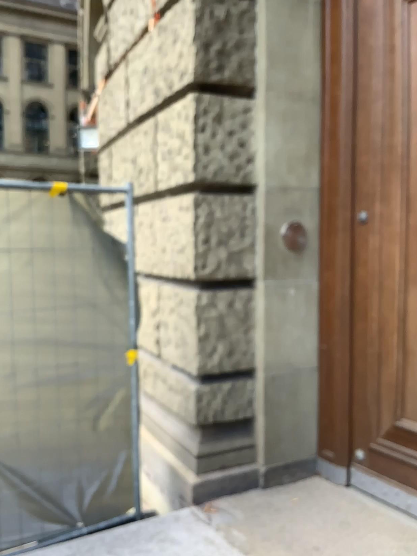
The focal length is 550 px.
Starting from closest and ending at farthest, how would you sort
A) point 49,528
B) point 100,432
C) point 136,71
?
point 49,528
point 100,432
point 136,71

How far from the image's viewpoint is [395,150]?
2704mm

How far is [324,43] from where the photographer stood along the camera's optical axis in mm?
3032

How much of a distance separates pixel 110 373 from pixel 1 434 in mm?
653

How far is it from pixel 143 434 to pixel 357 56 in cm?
241

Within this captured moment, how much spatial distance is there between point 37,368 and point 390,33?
2.49m

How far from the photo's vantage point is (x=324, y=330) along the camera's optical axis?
10.3ft

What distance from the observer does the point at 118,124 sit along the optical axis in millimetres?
4046

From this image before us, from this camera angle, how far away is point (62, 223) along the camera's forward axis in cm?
281

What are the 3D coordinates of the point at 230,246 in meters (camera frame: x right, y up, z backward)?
(0.12, 0.17, -2.96)

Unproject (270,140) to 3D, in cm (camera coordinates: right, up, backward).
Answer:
(34, 75, -300)

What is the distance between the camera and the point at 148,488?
3080 millimetres

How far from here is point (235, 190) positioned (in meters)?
2.96

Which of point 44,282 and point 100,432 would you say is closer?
point 44,282

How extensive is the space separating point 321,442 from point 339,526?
0.60m

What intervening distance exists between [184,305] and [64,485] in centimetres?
118

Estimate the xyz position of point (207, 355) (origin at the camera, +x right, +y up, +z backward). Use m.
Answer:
(-0.01, -0.41, -2.94)

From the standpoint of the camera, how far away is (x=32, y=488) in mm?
2938

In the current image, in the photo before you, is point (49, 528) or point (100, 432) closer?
point (49, 528)

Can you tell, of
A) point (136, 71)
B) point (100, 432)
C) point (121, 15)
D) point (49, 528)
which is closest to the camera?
point (49, 528)

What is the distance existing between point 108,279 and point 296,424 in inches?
52.9

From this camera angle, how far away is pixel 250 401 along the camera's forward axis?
3080 millimetres
